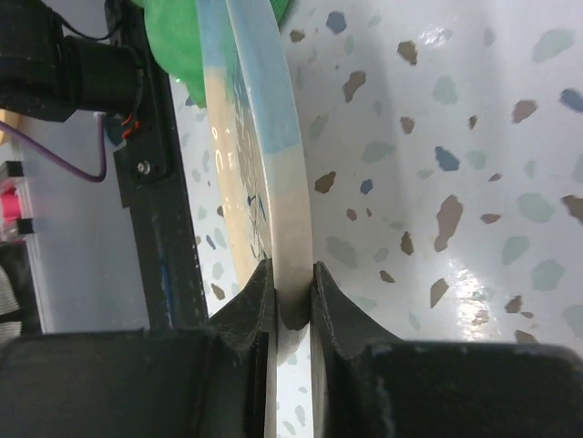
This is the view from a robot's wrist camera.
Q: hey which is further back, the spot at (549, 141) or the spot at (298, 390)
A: That would be the spot at (298, 390).
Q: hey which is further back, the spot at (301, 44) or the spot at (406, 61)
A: That would be the spot at (301, 44).
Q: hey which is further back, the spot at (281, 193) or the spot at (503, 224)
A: That would be the spot at (503, 224).
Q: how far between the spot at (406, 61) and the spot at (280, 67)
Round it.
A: Straight line: 11 centimetres.
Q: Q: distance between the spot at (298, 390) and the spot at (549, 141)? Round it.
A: I'd say 23 centimetres.
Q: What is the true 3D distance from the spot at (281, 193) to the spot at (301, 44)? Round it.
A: About 17 centimetres, straight-line.
